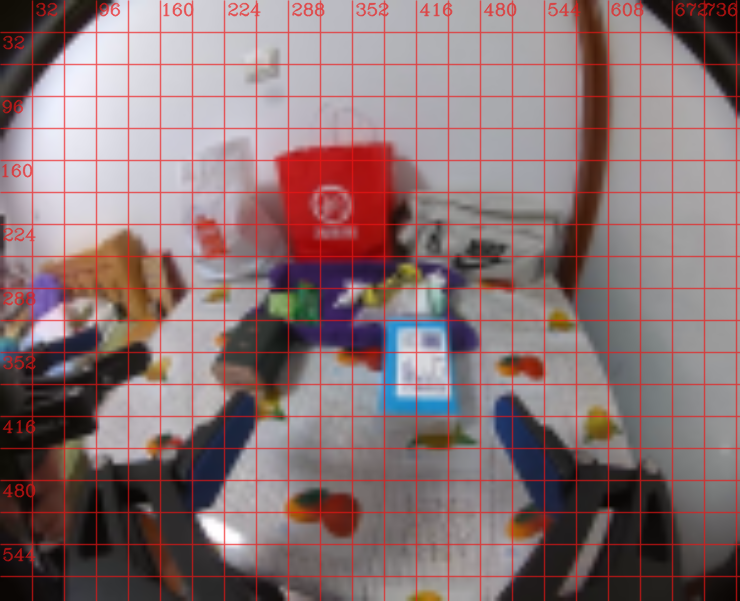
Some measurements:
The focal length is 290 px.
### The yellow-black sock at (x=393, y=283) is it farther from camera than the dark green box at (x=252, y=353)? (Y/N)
Y.

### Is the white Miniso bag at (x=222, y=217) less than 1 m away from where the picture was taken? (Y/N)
Y.

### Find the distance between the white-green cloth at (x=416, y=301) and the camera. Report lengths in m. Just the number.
0.459

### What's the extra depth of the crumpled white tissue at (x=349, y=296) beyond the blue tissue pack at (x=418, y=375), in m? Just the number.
0.191

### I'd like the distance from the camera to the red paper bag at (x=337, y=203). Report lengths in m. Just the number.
0.549

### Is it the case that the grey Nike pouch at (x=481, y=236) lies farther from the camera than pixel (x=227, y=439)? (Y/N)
Y.

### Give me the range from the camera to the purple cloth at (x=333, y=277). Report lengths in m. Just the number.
0.600

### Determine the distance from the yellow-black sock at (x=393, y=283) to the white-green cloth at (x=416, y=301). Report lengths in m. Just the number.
0.050

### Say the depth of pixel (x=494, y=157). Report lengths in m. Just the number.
0.556

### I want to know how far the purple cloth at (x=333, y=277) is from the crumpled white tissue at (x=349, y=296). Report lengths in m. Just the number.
0.099

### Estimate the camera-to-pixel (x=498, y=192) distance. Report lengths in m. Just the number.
0.607

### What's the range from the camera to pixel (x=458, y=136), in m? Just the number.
0.540

